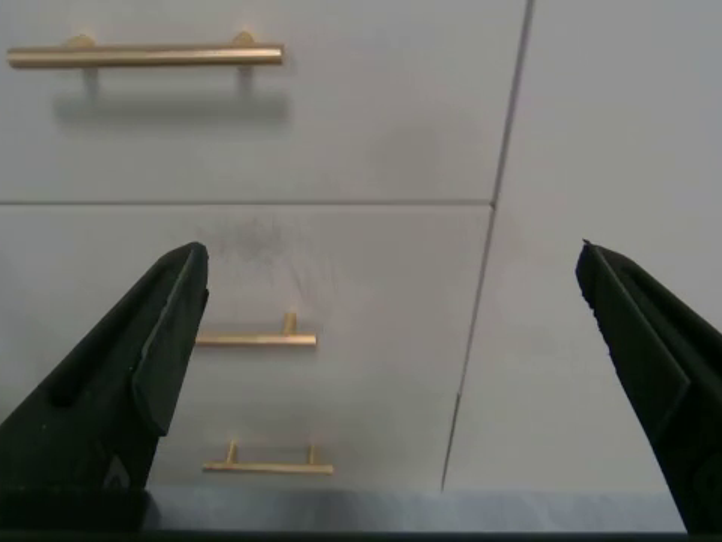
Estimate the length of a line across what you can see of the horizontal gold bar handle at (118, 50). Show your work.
Actual span ≈ 13.8 cm
Opposite edges: (8, 53), (283, 48)
Apparent span = √((283 - 8)² + (53 - 48)²) = 275 px
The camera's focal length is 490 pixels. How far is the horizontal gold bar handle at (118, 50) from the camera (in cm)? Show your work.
Depth = focal length × actual span / apparent span = 490 × 13.8 / 275 = 24.6 cm
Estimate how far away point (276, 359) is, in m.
0.45
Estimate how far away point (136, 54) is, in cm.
23.7
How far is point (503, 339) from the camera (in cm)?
42.7
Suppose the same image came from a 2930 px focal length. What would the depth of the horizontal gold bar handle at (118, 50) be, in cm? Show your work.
Depth = focal length × actual span / apparent span = 2930 × 13.8 / 275 = 147.0 cm
